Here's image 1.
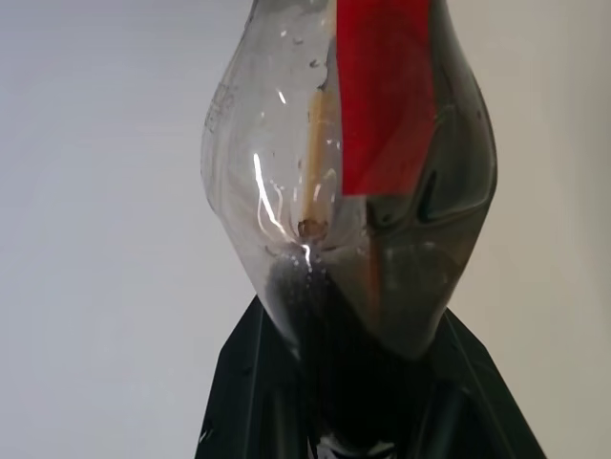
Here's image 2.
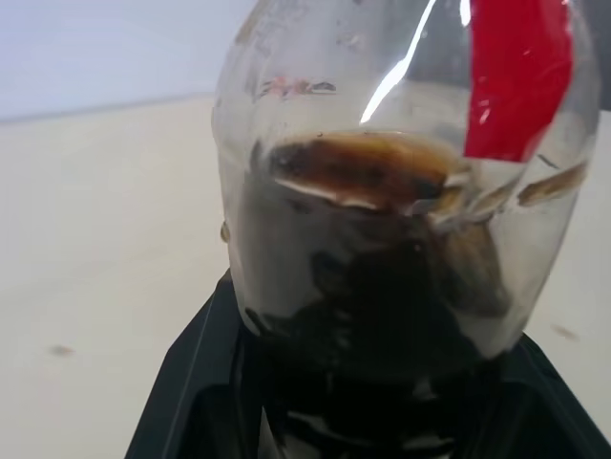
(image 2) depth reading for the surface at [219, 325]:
68mm
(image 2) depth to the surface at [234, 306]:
71mm
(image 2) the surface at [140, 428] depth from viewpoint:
57mm
